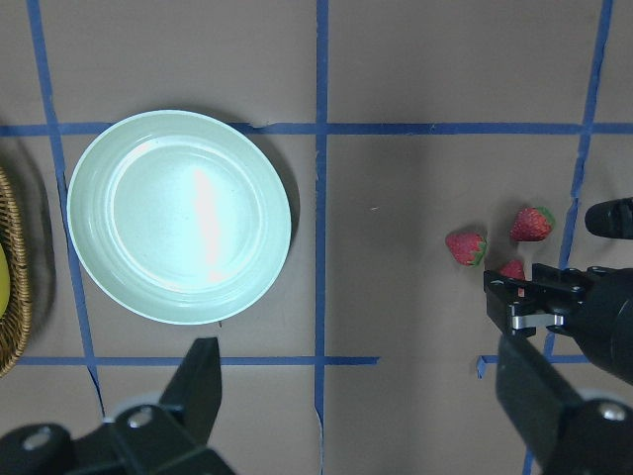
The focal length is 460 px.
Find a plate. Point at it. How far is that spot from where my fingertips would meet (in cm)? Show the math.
Where the fingertips would meet: at (357, 348), depth ~ 15.9 cm
Plate: at (179, 210), depth ~ 42.9 cm
Forward = object depth - fingertip depth = 42.9 - 15.9 = 27.0 cm
Right of the fingertips ~ -14.6 cm
Down from the fingertips ~ -6.2 cm
Total distance = sqrt(forward**2 + right**2 + down**2) = sqrt(27.0**2 + (-14.6)**2 + (-6.2)**2) = 31.3 cm
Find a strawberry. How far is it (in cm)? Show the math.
Location: (467, 246)
Opposite edges: (449, 249), (485, 249)
Size in the image = 485 - 449 = 36 px
Actual size ~ 3.2 cm
Depth = focal length * actual size / size in the image = 460 * 3.2 / 36 = 40.9 cm
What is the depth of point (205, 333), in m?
0.474
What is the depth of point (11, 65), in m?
0.394
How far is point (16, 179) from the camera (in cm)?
42.4
